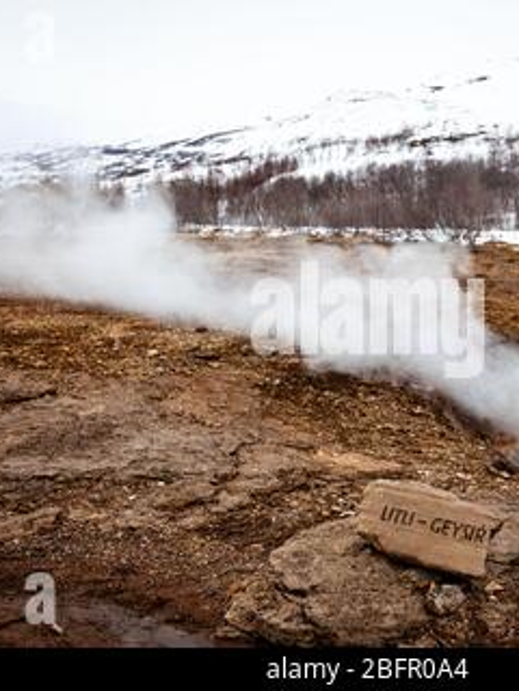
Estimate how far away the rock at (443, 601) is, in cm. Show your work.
Opposite edges: (426, 599), (466, 599)
Real span ~ 16.5 cm
Span in pixels = 466 - 426 = 40 px
Focal length ~ 810 px
Distance = focal length * real span / span in pixels = 810 * 16.5 / 40 = 334.1 cm
